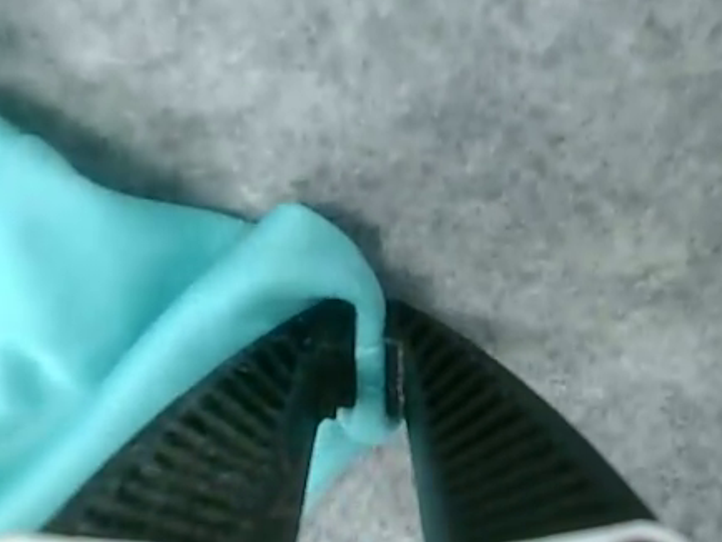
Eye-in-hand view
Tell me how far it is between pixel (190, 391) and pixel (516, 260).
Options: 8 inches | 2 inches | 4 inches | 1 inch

2 inches

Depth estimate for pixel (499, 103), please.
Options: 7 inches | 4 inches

4 inches

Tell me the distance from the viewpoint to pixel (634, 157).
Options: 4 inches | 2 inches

4 inches

